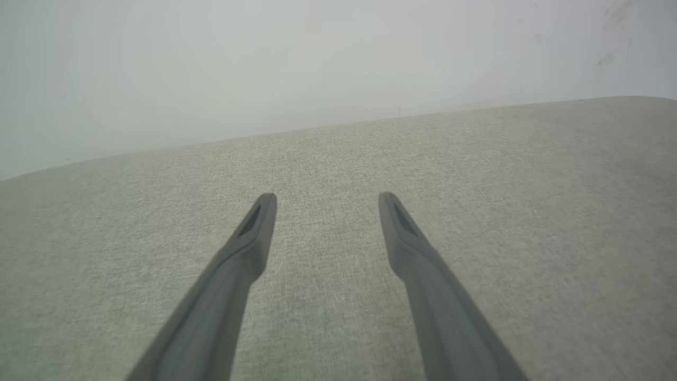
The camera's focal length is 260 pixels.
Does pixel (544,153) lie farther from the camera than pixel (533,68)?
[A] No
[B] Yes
A
